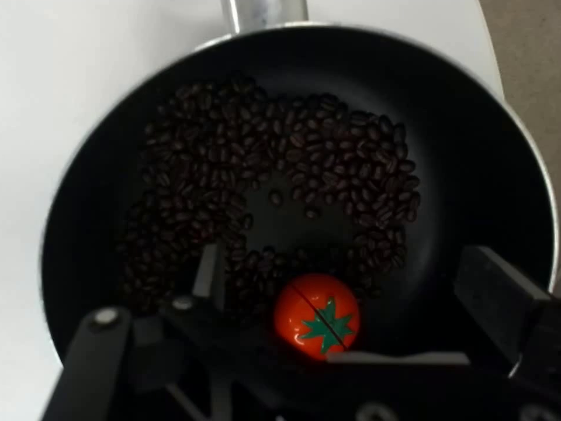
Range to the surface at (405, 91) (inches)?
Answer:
Around 10.2 in.
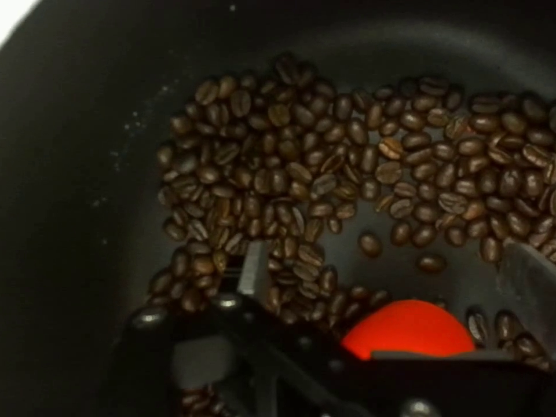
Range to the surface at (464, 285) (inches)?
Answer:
Around 7.3 in.
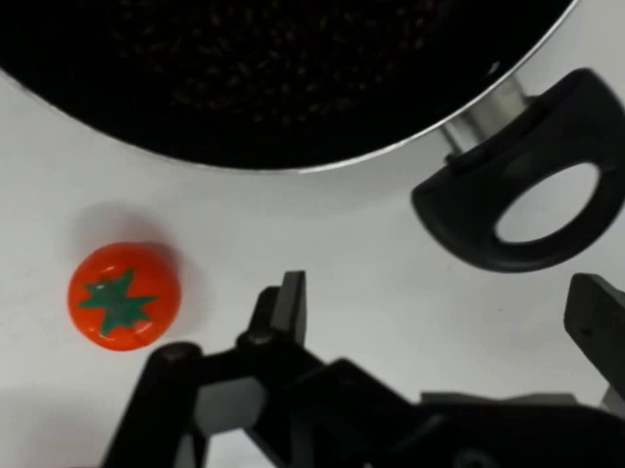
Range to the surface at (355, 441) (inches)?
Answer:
Around 3.2 in.
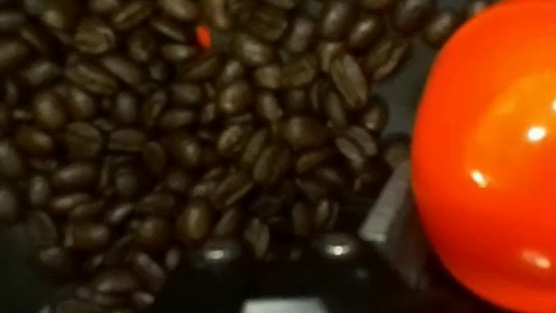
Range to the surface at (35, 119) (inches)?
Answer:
Around 7.7 in.
